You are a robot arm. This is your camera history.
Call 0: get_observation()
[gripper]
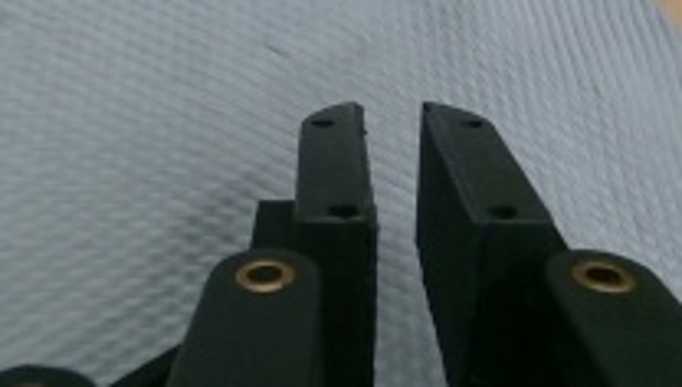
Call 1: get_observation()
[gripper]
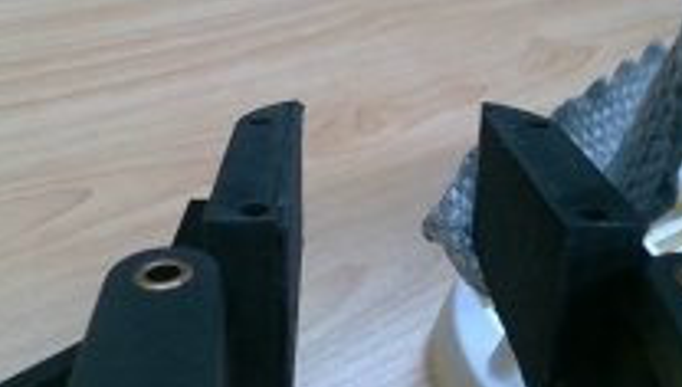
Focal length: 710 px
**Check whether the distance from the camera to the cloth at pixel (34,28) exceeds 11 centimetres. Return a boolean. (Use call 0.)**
True

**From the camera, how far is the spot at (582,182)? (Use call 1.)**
About 8.1 centimetres

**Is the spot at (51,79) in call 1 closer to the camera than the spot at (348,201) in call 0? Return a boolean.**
False

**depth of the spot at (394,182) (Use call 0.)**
About 15.8 centimetres

